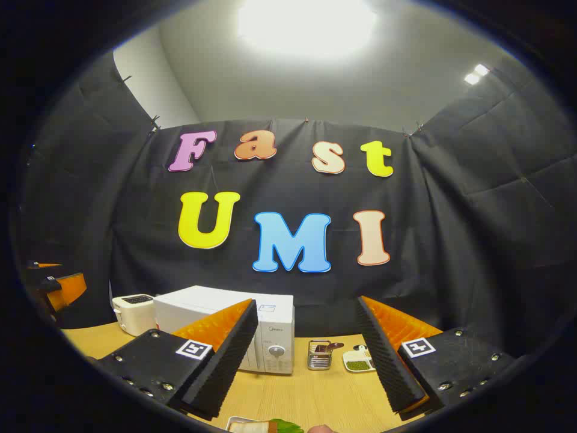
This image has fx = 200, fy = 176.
Find the distance between the small metal holder at (x=318, y=355) and the camera. Use mm.
Depth: 416 millimetres.
Work out how far the dial panel at (x=276, y=352) is from the camera's viewpoint. Use mm.
It's roughly 369 millimetres from the lens.
At what distance from the camera does the point at (x=325, y=89) appear, in mm?
Close to 1818 millimetres.
How much is the distance from the small metal holder at (x=318, y=355) to the dial panel at (x=276, y=352), in mm?
144 millimetres
Find the depth of the point at (x=348, y=107). Use mm.
Roughly 2029 millimetres.
Which is closer: the point at (x=394, y=131), the point at (x=455, y=154)?
The point at (x=455, y=154) is nearer the lens.
